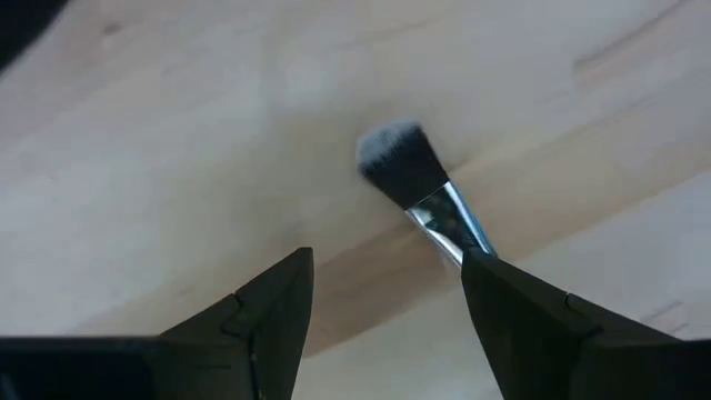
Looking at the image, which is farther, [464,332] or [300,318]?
[464,332]

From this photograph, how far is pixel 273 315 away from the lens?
2.76 inches

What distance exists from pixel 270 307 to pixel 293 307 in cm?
1.5

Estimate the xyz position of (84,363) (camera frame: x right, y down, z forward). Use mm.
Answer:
(-27, 16, 36)

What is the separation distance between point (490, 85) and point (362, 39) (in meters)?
0.042

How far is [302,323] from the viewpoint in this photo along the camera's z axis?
0.304 ft

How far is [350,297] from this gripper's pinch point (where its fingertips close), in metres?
0.020

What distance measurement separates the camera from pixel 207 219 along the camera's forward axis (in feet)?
0.358

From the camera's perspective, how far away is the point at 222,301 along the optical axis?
7.1 cm

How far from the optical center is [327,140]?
10.9 centimetres

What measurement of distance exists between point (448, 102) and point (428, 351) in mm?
84

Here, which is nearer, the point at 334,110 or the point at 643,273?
the point at 334,110

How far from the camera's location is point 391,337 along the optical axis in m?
0.123

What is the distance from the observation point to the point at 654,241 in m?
0.128

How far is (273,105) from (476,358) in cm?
11.0

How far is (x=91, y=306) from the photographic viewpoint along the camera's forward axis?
11.0 centimetres

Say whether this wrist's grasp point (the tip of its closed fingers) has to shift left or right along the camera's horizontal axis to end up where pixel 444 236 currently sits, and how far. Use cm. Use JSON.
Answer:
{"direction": "right", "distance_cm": 1.8}

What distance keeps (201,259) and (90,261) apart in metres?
0.033

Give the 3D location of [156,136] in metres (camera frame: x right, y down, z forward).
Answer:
(-0.058, -0.019, 0.103)

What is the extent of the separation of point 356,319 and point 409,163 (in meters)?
0.054

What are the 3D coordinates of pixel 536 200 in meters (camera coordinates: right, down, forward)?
(0.059, -0.001, 0.120)

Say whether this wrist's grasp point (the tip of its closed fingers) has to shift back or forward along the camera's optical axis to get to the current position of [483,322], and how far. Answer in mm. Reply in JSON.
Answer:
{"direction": "back", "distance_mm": 18}

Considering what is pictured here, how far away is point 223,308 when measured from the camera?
0.068m

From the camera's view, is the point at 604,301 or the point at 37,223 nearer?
the point at 37,223

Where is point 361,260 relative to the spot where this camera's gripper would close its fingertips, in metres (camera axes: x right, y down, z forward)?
(-0.009, -0.001, 0.007)
